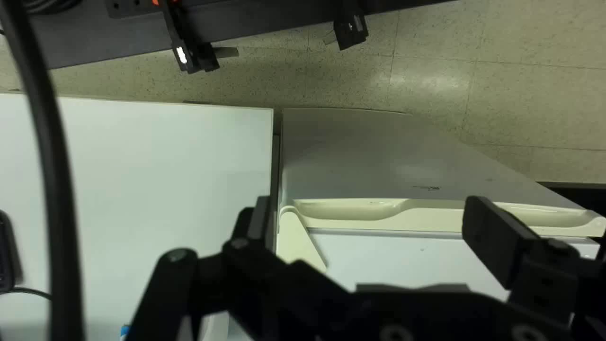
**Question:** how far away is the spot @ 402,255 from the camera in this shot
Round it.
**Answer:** 54 cm

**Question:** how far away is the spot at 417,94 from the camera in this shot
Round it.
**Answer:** 144 cm

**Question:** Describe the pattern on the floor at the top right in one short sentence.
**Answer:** The floor has a grid of speckled tiles with thin lines between them.

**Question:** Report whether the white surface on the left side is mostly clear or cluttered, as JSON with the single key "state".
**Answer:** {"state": "clear"}

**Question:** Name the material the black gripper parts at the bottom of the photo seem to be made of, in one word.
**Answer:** Plastic

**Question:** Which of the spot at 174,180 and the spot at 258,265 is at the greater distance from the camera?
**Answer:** the spot at 174,180

